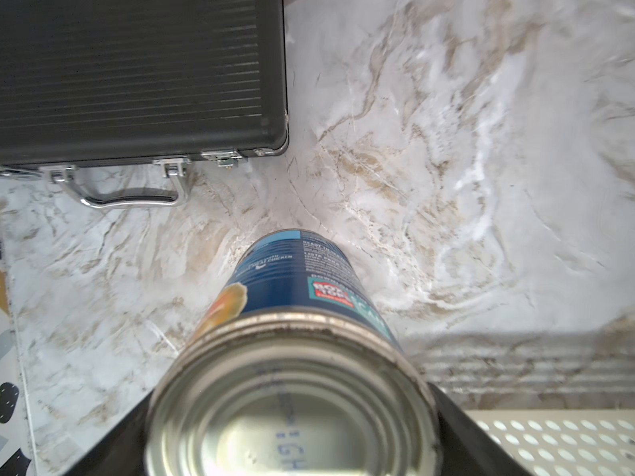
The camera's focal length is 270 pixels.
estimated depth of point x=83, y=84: 17.7 cm
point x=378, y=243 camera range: 25.5 cm
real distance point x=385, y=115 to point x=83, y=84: 23.1 cm
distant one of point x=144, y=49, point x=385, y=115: point x=385, y=115
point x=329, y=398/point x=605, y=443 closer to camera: point x=329, y=398
